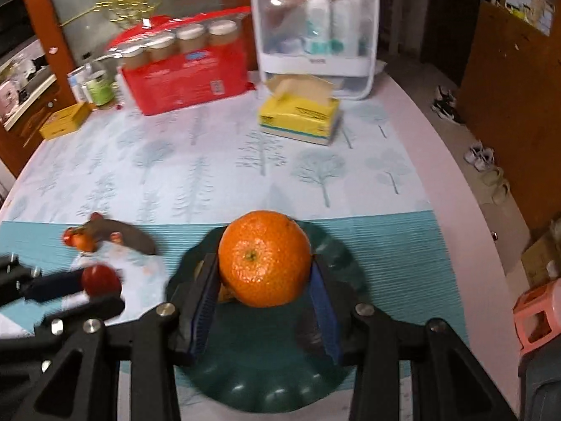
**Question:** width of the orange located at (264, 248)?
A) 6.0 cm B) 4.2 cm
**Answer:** B)

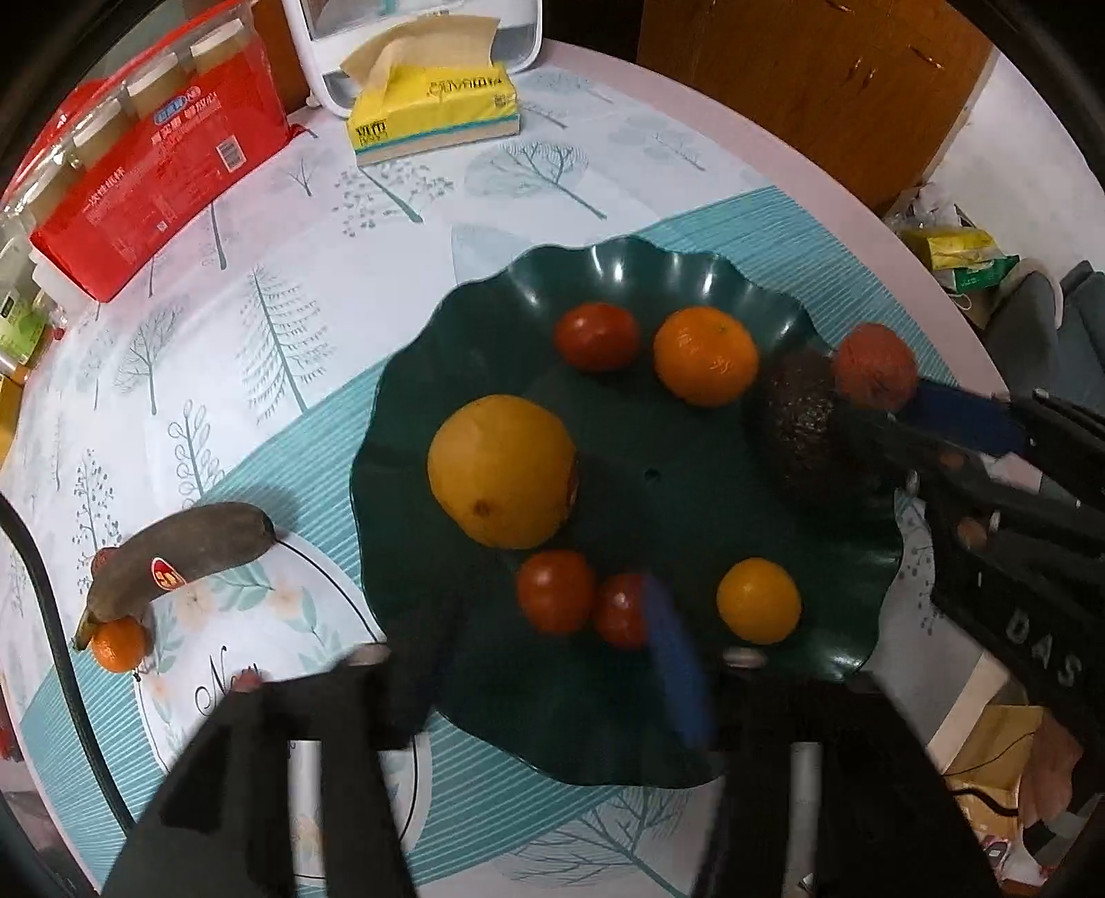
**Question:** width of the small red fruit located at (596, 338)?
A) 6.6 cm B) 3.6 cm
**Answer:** B)

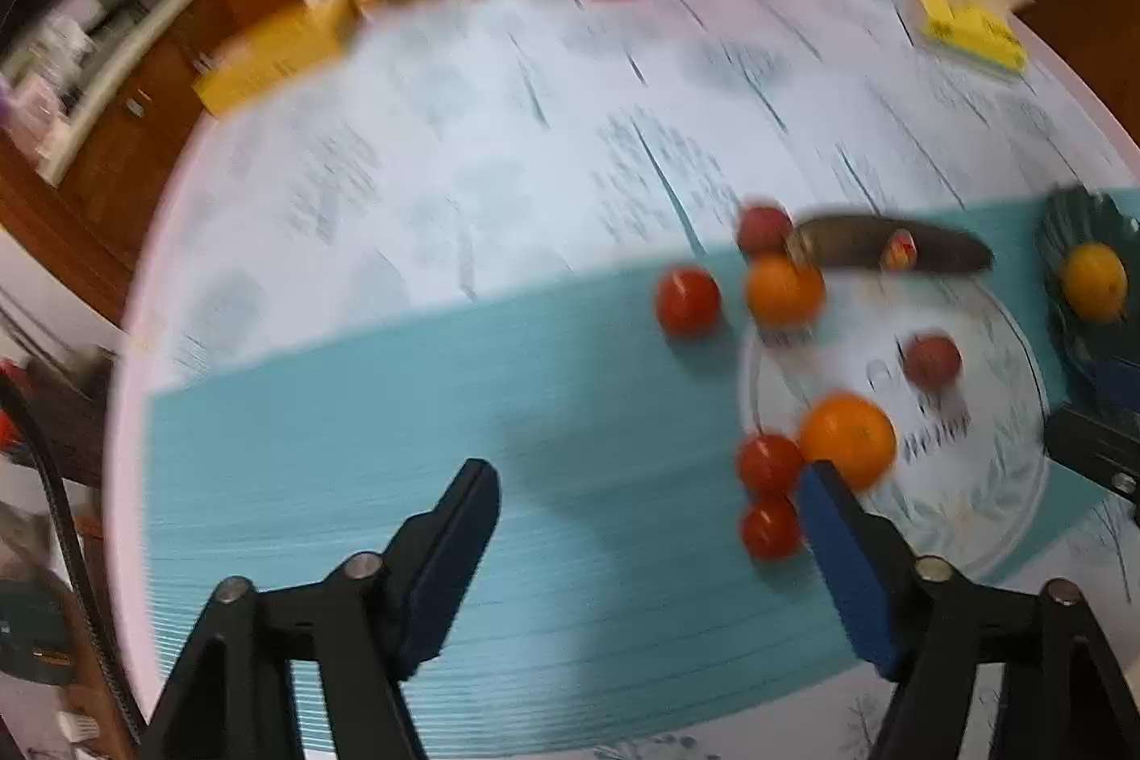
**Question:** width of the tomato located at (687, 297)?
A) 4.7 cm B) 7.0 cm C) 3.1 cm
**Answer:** C)

